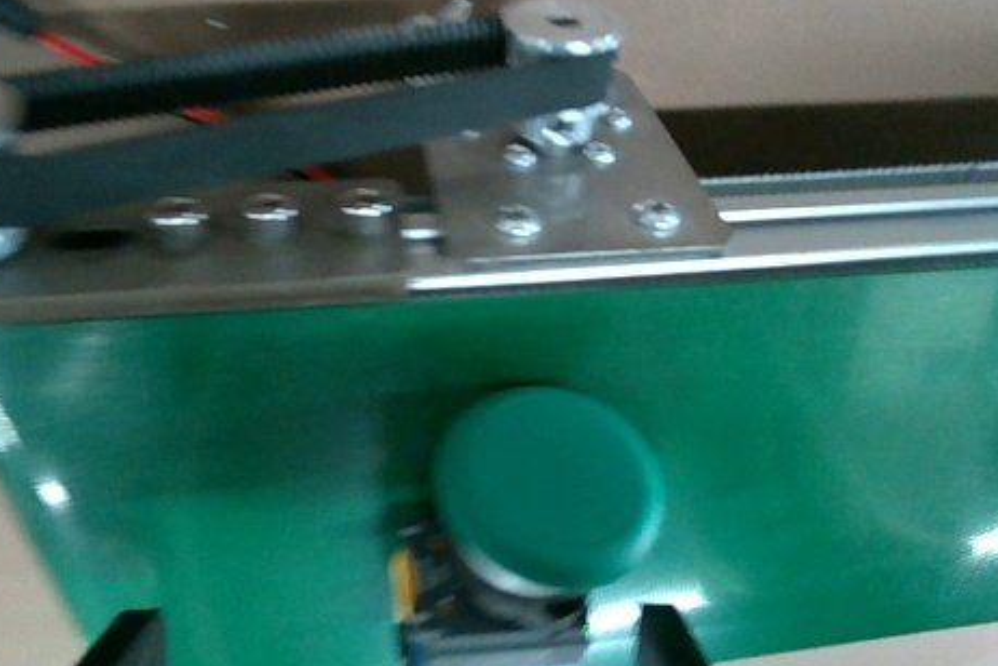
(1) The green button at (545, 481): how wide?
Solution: 4.3 cm
